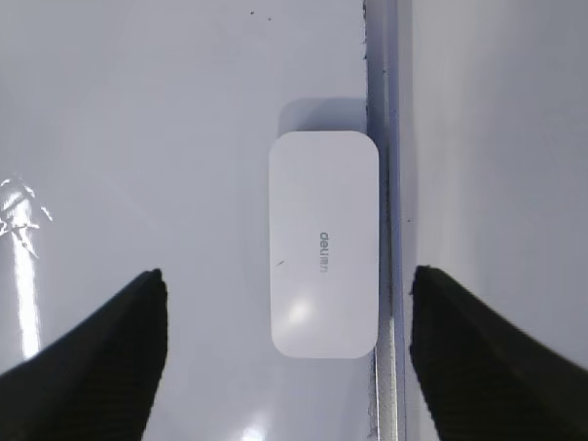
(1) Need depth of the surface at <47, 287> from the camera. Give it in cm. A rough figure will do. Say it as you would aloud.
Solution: thirty-two centimetres
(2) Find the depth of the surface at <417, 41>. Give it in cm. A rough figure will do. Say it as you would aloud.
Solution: twenty-nine centimetres
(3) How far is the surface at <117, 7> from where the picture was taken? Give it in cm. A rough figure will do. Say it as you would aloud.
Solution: twenty-nine centimetres
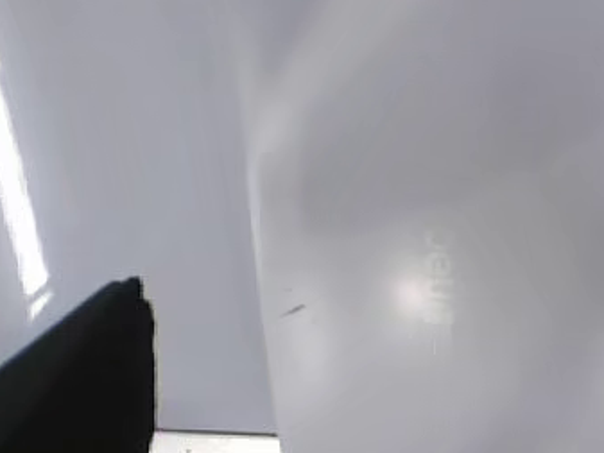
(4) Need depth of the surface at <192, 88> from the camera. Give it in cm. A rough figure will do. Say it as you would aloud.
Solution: eighteen centimetres
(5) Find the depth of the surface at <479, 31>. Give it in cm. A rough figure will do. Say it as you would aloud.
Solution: twelve centimetres
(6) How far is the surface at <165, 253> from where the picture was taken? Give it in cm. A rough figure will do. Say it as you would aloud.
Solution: twenty centimetres
